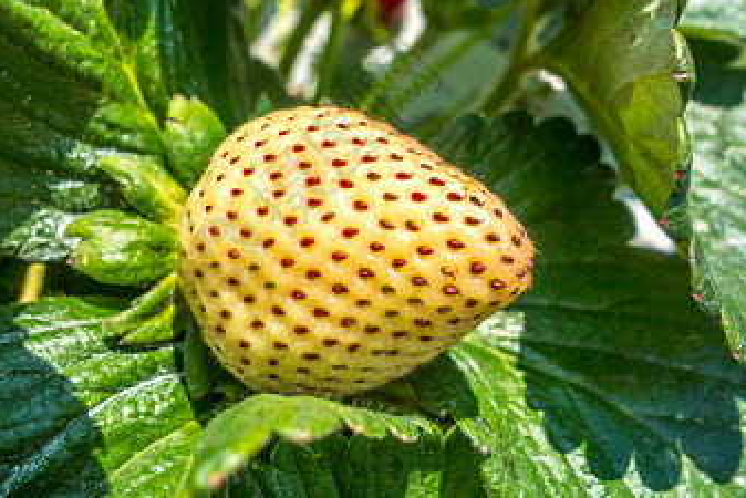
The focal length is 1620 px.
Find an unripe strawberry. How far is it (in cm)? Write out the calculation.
Pixel: (339, 255)
Edges: (184, 251), (530, 260)
Size in the image = sqrt((530 - 184)^2 + (260 - 251)^2) = 346 px
Real size: about 3.7 cm
Depth = focal length * real size / size in the image = 1620 * 3.7 / 346 = 17.3 cm
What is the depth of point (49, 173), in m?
0.19
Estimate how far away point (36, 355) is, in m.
0.18
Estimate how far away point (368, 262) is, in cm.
17.0
